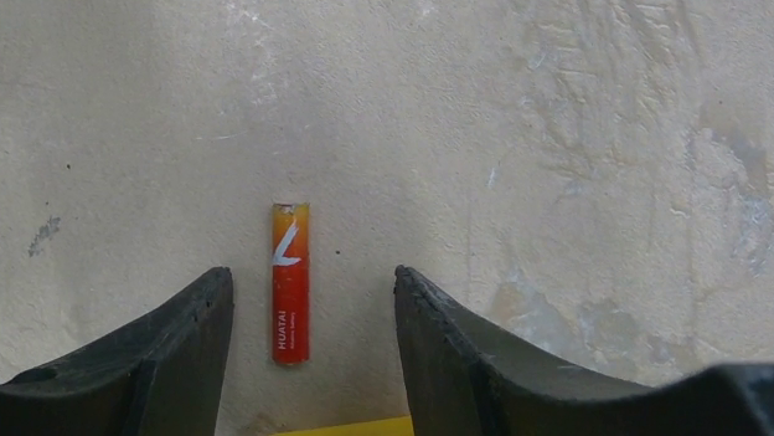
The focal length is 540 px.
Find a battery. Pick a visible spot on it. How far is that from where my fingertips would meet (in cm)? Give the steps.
Where the fingertips would meet: pixel (311, 280), depth ≈ 14.8 cm
Battery: pixel (289, 283), depth ≈ 14.6 cm
Ahead = object depth − fingertip depth = 14.6 − 14.8 = -0.2 cm
Right of the fingertips ≈ -0.6 cm
Down from the fingertips ≈ 0.0 cm
Distance = √(ahead² + right² + down²) = √((-0.2)² + (-0.6)² + 0.0²) = 0.6 cm
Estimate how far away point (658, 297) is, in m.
0.161
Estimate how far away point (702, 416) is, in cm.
3.5
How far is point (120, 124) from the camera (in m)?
0.154
